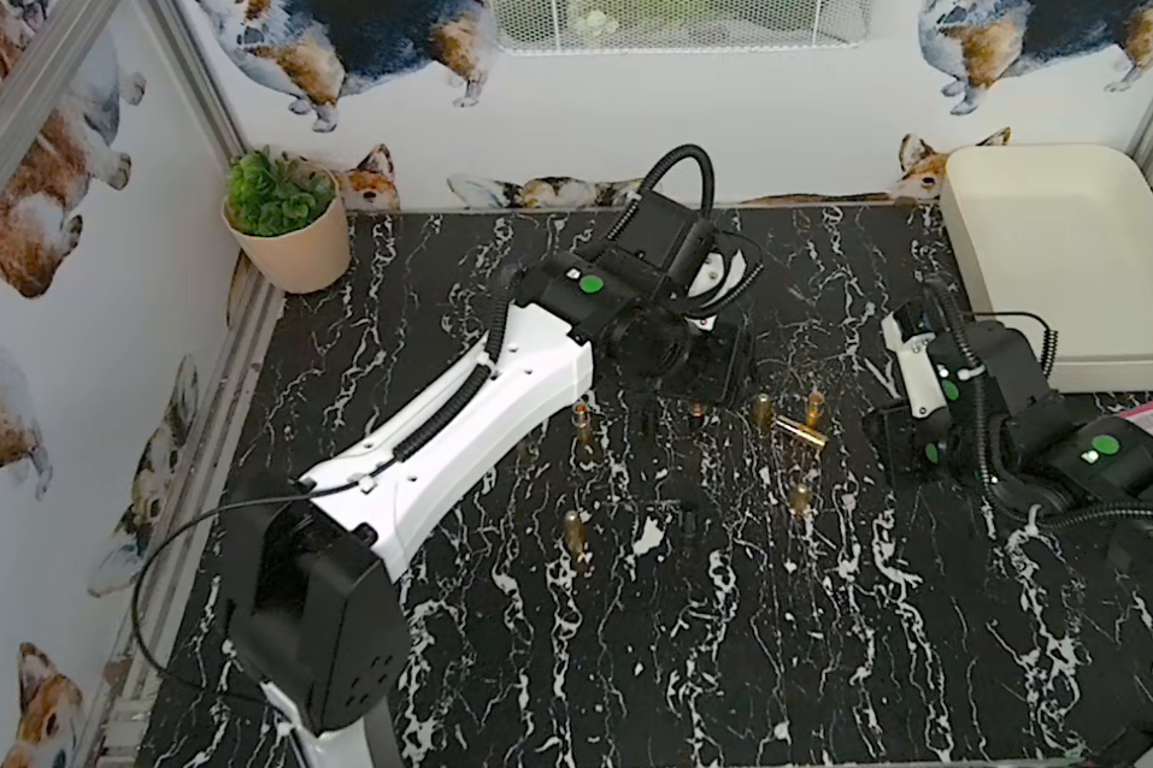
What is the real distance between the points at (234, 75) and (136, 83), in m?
0.136
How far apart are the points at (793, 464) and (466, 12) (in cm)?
63.5
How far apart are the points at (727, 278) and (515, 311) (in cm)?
18.7
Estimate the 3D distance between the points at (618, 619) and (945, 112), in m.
0.742
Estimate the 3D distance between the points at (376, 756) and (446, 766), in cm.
23.5
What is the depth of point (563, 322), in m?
0.564
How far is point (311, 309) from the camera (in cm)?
114.0
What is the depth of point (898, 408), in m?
0.715
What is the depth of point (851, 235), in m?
1.216
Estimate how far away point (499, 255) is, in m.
1.190
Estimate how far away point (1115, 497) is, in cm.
53.7
